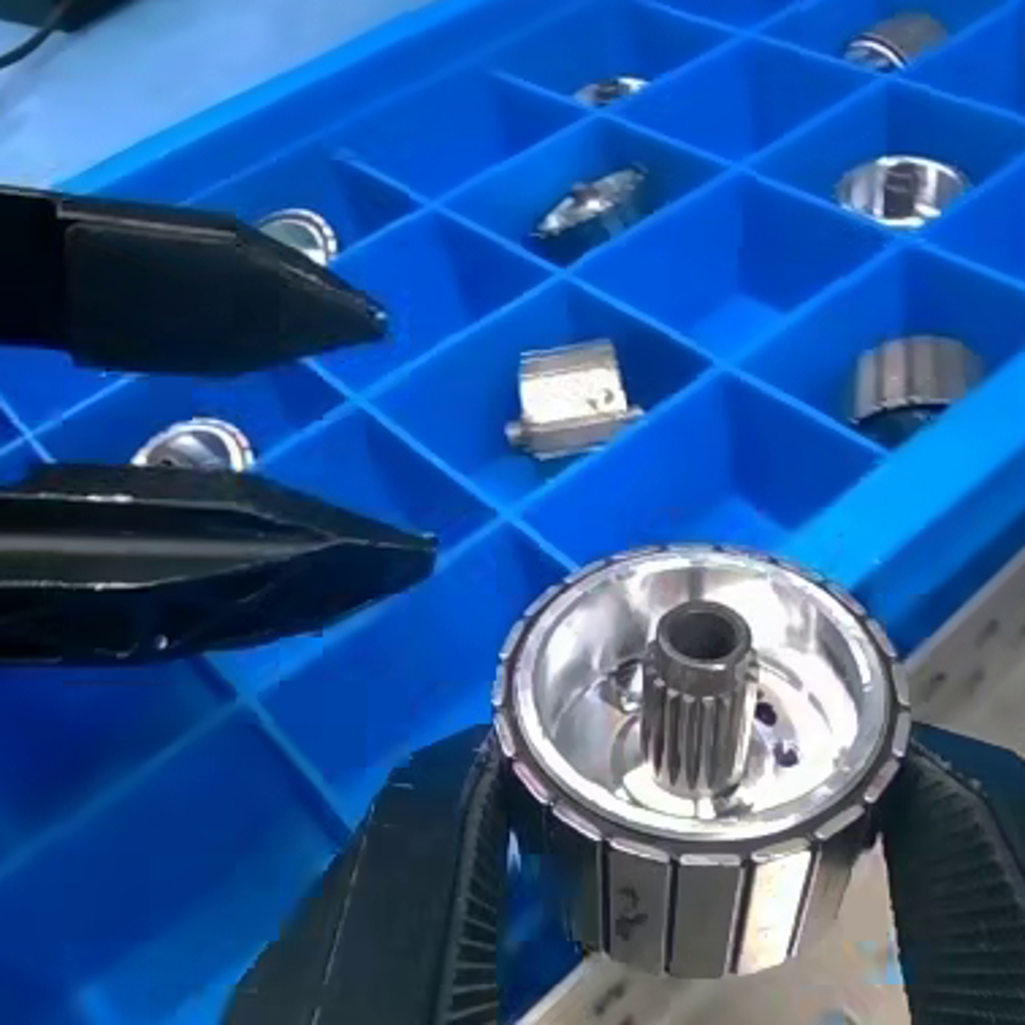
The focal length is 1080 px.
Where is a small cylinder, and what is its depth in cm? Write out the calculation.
Pixel: (700, 662)
Opposite edges: (693, 796), (703, 603)
Size in the image = sqrt((703 - 693)^2 + (796 - 603)^2) = 193 px
Actual size ≈ 1.6 cm
Distance from the camera = focal length * actual size / size in the image = 1080 * 1.6 / 193 = 9.0 cm
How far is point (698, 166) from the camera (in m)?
0.28
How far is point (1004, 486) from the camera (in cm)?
17.9
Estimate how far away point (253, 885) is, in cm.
19.7
